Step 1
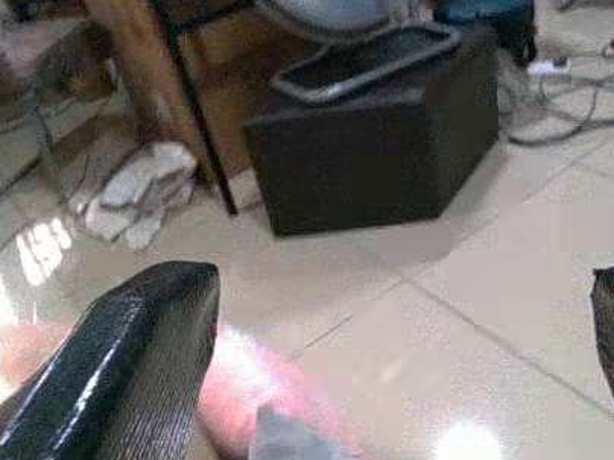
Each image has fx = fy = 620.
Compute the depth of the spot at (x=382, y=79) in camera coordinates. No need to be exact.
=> about 118 cm
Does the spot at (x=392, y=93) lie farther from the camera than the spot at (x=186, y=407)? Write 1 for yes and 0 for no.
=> 1
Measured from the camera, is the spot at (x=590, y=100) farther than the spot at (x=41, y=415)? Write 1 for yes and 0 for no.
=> 1
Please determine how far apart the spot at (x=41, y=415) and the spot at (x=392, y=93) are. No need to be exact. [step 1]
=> about 112 cm
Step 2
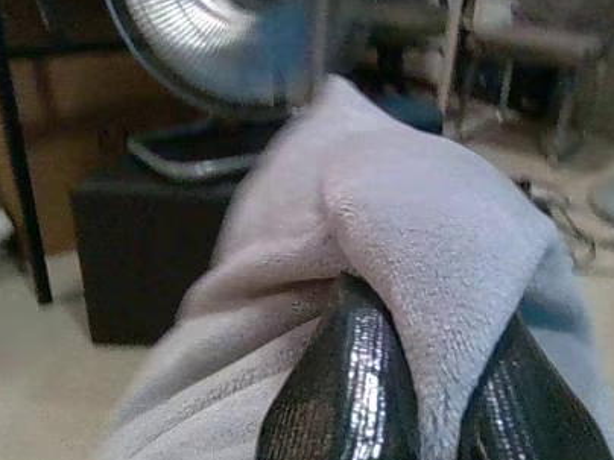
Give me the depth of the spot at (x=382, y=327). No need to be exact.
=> about 7 cm
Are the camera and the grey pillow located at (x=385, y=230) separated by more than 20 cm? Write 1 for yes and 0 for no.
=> 0
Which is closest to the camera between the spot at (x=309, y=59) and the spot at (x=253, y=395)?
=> the spot at (x=253, y=395)
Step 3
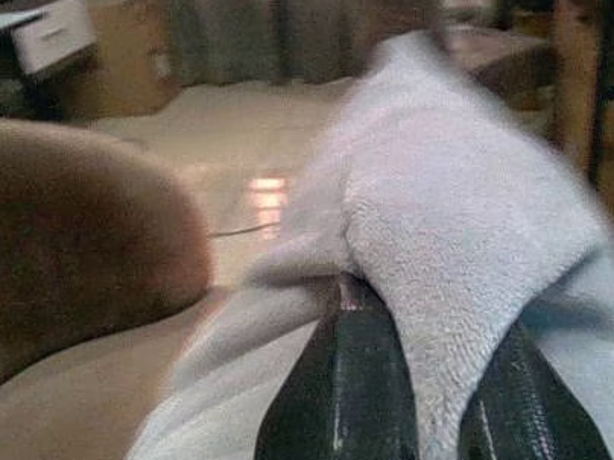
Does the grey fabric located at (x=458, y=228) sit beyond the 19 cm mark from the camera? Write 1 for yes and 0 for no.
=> 0
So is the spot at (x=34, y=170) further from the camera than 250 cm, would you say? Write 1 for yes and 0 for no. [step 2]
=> 0
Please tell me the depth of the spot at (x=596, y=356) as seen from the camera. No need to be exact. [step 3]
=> about 10 cm
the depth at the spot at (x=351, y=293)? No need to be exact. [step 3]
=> about 8 cm
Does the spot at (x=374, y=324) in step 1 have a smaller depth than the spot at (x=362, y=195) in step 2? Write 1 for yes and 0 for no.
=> 0
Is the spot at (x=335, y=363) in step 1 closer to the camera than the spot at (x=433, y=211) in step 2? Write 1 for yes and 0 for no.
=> 0
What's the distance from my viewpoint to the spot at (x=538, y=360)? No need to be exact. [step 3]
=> about 7 cm
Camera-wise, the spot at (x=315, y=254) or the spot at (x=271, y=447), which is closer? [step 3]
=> the spot at (x=271, y=447)
